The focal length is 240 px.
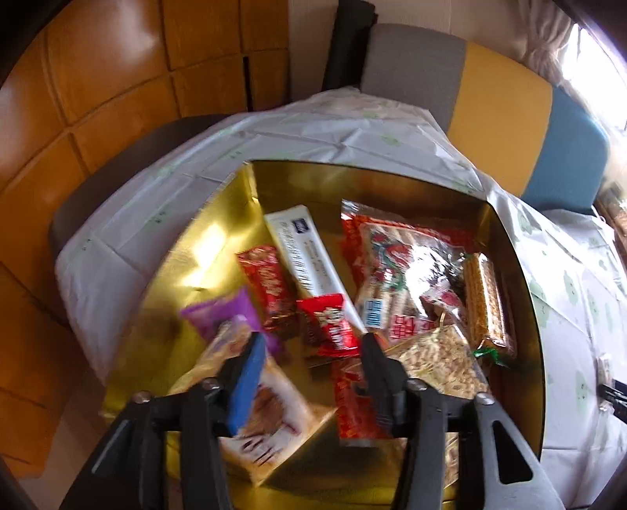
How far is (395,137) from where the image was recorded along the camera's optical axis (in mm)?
385

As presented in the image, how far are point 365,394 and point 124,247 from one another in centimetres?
30.4

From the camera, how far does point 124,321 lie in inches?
6.99

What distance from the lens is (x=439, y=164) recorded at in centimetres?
33.2

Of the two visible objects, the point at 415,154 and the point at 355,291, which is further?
the point at 415,154

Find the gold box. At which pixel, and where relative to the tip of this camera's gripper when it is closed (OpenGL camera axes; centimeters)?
(251, 196), offset (-6.9, 12.3, -13.1)

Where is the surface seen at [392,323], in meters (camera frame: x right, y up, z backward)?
(0.055, -0.034, -0.155)

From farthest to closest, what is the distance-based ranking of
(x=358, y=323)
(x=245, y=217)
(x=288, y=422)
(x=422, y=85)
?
(x=422, y=85), (x=245, y=217), (x=358, y=323), (x=288, y=422)

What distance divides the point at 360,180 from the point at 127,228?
302 mm

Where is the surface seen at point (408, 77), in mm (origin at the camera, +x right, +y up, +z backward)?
(354, 715, -604)

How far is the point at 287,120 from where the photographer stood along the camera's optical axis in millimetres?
433

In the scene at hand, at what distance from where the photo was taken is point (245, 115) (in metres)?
0.464

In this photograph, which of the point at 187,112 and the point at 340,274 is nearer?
the point at 340,274

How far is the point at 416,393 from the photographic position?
0.222 ft

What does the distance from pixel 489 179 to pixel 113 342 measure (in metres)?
0.563

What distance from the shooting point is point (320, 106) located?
1.710 feet

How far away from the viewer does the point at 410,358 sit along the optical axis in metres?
0.125

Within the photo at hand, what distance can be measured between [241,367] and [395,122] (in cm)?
52.0
